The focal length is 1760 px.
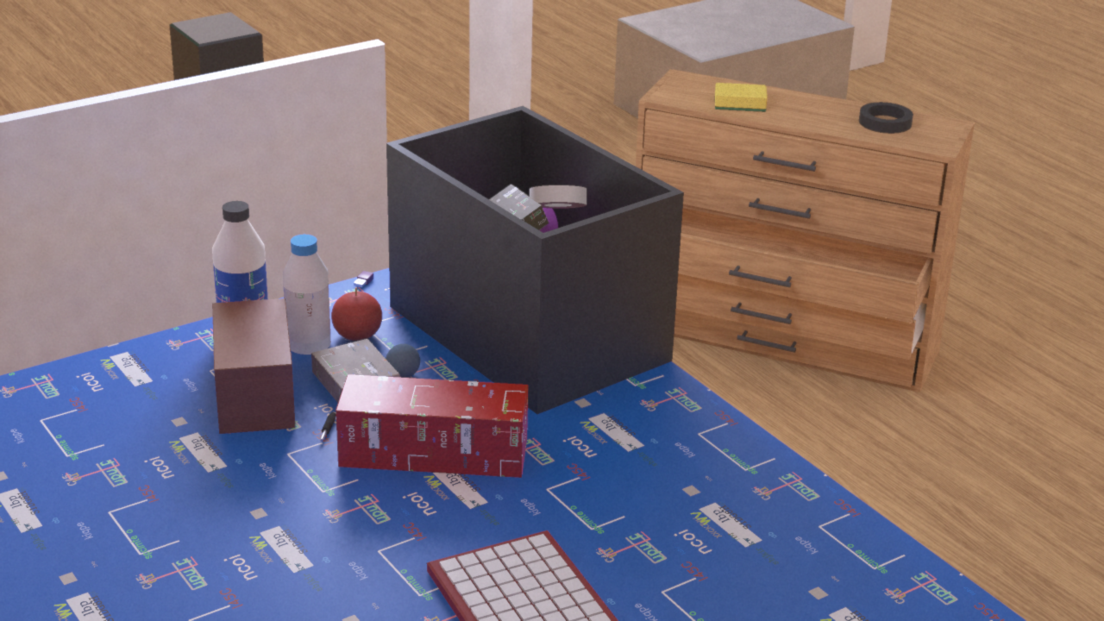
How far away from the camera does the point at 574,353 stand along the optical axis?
6.419ft

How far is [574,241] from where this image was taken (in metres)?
1.884

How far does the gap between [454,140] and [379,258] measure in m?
0.588

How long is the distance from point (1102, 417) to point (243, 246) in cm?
228.1

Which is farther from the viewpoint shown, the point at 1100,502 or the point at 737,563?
the point at 1100,502

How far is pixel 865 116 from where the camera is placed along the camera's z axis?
141.66 inches

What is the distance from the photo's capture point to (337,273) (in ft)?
8.629

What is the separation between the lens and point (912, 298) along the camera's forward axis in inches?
138.76

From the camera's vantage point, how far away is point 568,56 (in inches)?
213.47

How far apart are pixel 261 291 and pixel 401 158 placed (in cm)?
22.4

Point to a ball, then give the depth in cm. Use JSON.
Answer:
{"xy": [404, 360], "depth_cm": 199.4}

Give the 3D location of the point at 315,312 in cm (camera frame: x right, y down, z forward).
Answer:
(-27.5, 0.2, 203.6)

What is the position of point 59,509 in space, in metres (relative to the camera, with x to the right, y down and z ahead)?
(-0.500, 0.202, 1.782)

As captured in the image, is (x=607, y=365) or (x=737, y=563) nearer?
(x=737, y=563)

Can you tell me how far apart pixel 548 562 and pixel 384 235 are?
1046mm

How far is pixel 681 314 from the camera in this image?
12.755 ft

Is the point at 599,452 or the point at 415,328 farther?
the point at 415,328

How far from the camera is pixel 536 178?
7.111 feet
